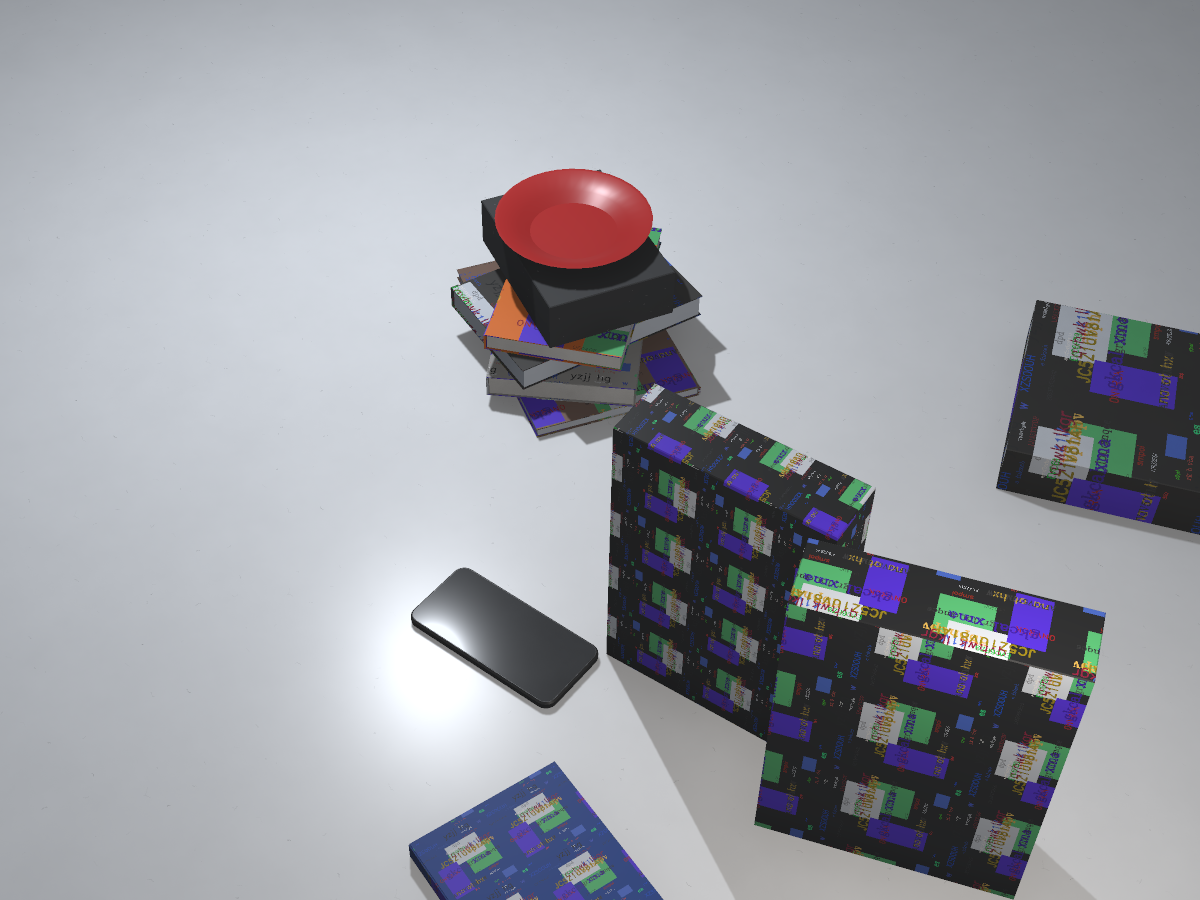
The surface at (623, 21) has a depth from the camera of 205 centimeters.
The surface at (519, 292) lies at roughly 159 centimeters from the camera.
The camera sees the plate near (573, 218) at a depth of 159 centimeters.
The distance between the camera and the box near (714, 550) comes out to 124 centimeters.
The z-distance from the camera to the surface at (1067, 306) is 163 centimeters.
